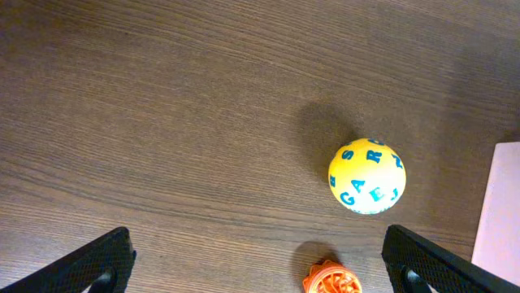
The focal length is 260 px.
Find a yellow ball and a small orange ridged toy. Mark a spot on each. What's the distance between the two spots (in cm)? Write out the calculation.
Yellow ball: at (367, 172), depth ≈ 21.1 cm
Small orange ridged toy: at (331, 279), depth ≈ 24.1 cm
Difference across the image ≈ 10.4 cm
Depth difference = 24.1 - 21.1 = 3.0 cm
Straight-line distance = √(difference across the image² + depth difference²) = √(10.4² + 3.0²) = 10.8 cm
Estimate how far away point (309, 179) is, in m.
0.268
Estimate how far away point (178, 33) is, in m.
0.260
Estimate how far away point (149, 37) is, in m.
0.257
